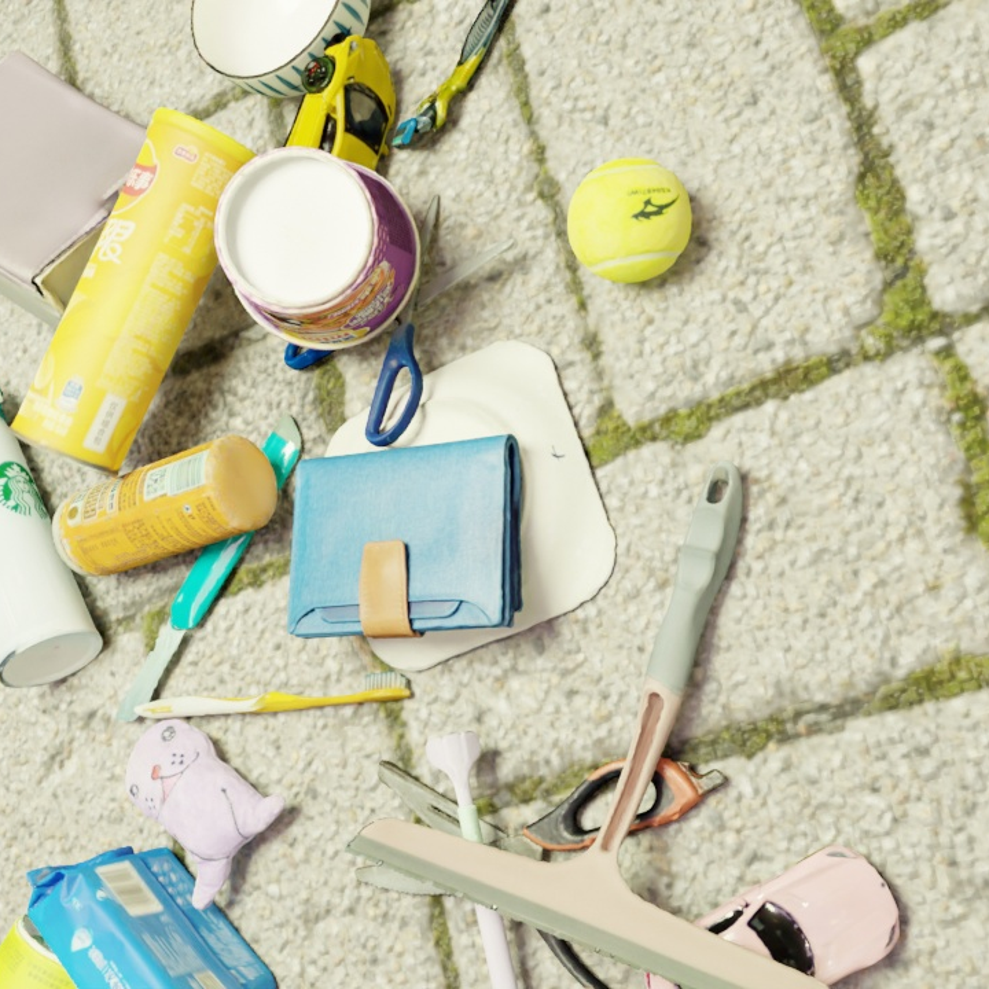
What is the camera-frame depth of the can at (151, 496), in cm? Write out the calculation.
Edges: (54, 544), (274, 472)
Physical span across the line of sight ~ 14.2 cm
Span in pixels = sqrt((274 - 54)**2 + (544 - 472)**2) = 231 px
Focal length ~ 1260 px
Depth = focal length * physical span / span in pixels = 1260 * 14.2 / 231 = 77.5 cm
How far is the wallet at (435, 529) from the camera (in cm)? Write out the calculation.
Edges: (292, 535), (520, 535)
Physical span across the line of sight ~ 12.2 cm
Span in pixels = 520 - 292 = 228 px
Depth = focal length * physical span / span in pixels = 1260 * 12.2 / 228 = 67.4 cm
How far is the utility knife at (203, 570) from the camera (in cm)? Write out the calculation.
Edges: (296, 424), (125, 720)
Physical span across the line of sight ~ 21.4 cm
Span in pixels = sqrt((296 - 125)**2 + (720 - 424)**2) = 342 px
Depth = focal length * physical span / span in pixels = 1260 * 21.4 / 342 = 78.8 cm
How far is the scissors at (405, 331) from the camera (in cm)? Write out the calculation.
Edges: (438, 198), (286, 363)
Physical span across the line of sight ~ 13.1 cm
Span in pixels = sqrt((438 - 286)**2 + (363 - 198)**2) = 224 px
Depth = focal length * physical span / span in pixels = 1260 * 13.1 / 224 = 73.7 cm
